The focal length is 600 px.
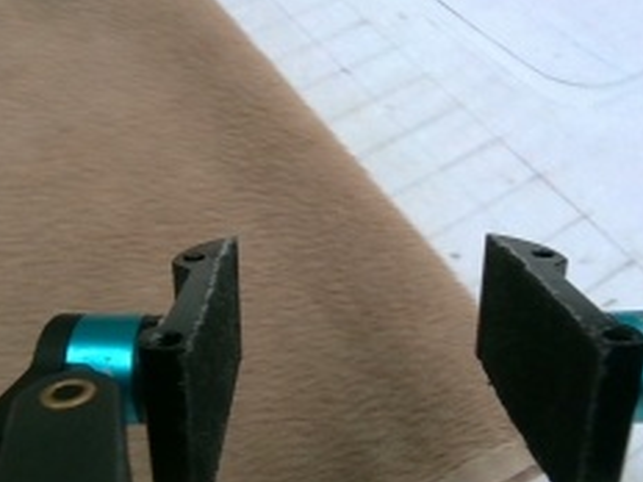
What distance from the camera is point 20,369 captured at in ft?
0.517

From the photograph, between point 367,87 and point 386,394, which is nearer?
point 386,394

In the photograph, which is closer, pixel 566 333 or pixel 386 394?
pixel 566 333

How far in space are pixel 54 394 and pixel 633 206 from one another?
17.9 centimetres

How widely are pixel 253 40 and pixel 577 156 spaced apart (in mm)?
127

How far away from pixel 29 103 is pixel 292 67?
0.097 metres

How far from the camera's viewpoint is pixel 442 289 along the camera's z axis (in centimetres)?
17.1

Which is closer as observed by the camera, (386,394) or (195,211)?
(386,394)

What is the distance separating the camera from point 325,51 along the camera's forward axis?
234 mm

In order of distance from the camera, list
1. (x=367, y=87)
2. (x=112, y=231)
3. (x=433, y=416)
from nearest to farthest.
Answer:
(x=433, y=416) → (x=112, y=231) → (x=367, y=87)

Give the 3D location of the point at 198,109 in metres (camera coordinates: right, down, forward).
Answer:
(-0.043, -0.046, 0.212)

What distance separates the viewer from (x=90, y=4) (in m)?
0.245

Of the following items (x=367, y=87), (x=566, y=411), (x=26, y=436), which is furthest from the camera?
(x=367, y=87)

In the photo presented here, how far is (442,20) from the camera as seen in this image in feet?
0.798

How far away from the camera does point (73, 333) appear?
0.077 m

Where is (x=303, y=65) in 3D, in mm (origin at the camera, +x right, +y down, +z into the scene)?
(-7, -66, 229)

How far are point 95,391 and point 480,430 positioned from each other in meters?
0.109

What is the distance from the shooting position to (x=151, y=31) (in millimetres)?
235

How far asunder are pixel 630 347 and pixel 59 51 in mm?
226

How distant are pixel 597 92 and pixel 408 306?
11.4 cm

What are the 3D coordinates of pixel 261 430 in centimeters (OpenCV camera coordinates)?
(-1.5, 4.7, 14.8)

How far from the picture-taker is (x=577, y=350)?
0.077 metres

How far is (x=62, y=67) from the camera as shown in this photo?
0.224 meters
